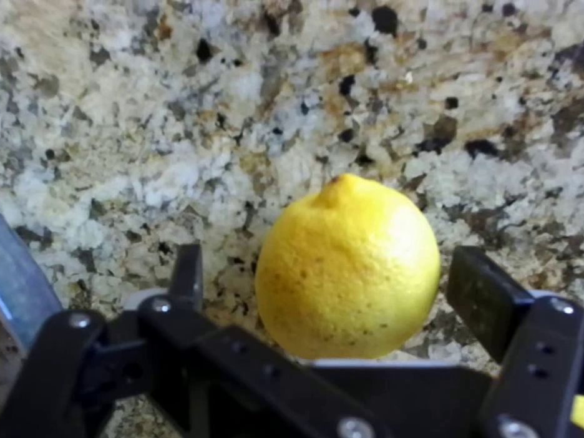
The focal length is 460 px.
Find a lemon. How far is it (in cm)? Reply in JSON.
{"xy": [348, 268], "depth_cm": 14.0}
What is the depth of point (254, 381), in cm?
8.3
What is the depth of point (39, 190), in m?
0.211
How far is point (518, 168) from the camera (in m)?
0.179
